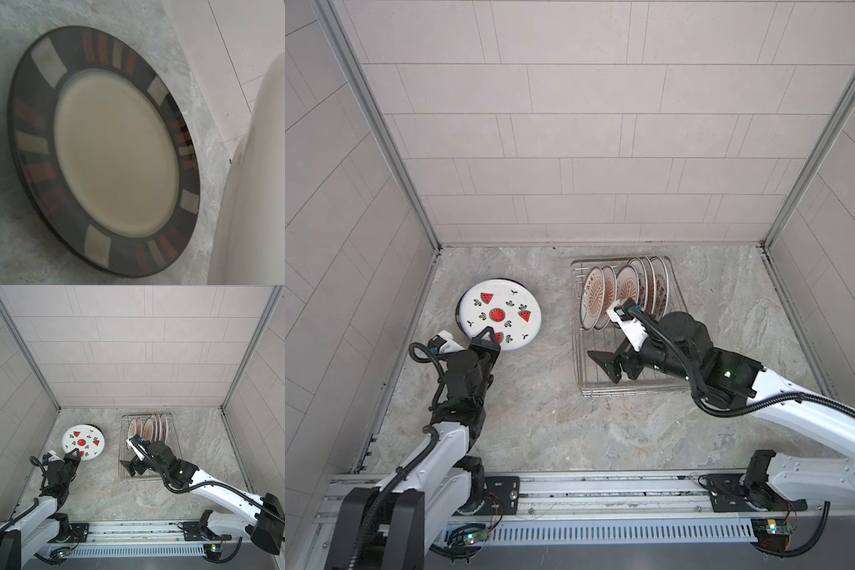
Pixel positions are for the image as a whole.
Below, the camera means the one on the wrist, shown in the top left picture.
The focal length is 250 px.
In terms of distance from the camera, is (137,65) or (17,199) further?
(137,65)

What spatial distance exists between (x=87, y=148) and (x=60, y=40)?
0.265 ft

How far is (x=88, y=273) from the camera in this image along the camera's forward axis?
0.683 ft

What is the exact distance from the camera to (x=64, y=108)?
220mm

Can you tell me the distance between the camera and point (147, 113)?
1.000 ft

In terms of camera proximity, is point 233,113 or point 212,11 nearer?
point 212,11

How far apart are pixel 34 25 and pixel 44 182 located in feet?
0.44

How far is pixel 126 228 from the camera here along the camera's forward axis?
0.23m

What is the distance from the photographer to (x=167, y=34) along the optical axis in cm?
44.3

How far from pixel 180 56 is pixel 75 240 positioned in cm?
36.6

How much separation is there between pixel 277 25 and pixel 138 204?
0.39 m

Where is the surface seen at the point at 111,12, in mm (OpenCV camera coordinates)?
(-32, -149, 343)

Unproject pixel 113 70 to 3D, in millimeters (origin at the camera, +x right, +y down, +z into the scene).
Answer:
(-25, -68, 280)

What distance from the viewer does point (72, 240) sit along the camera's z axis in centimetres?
18.0

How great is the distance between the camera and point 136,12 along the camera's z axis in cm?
39.0

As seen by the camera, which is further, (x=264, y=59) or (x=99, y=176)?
(x=264, y=59)

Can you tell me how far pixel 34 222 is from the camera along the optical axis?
19.5cm
